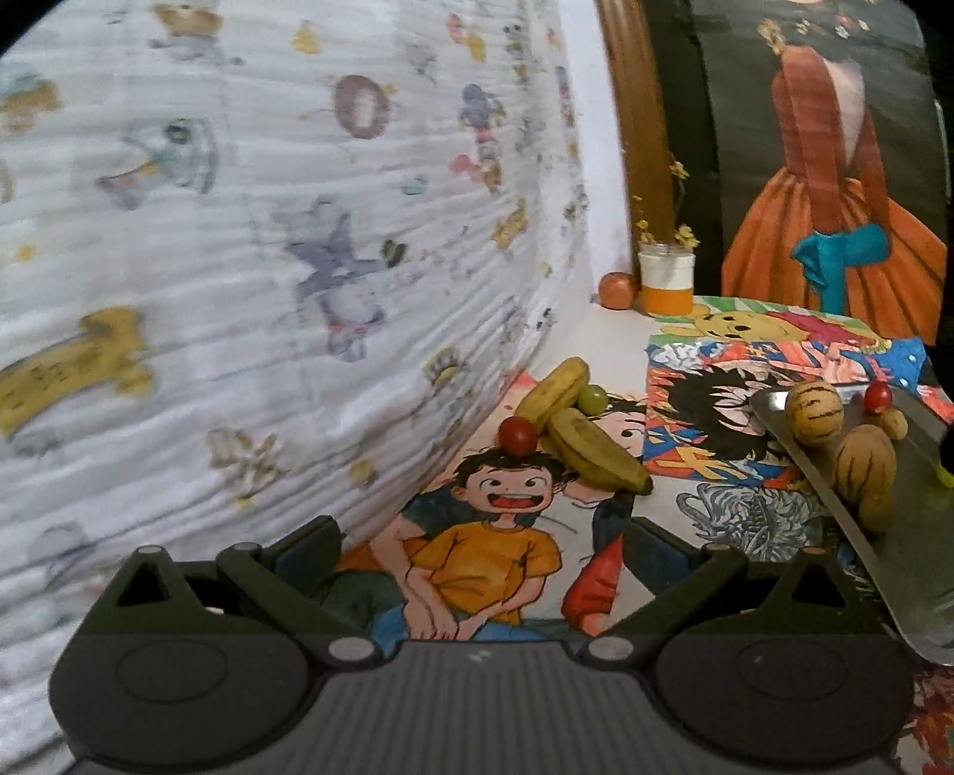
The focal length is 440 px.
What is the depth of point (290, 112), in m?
0.135
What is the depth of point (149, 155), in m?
0.093
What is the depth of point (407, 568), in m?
0.226
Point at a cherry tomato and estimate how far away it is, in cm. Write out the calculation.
Position in the image: (518, 437)
Edges: (498, 431), (537, 442)
Size in pixels = √((537 - 498)² + (442 - 431)²) = 41 px
True size ≈ 2.9 cm
Distance = focal length × true size / size in pixels = 440 × 2.9 / 41 = 31.1 cm
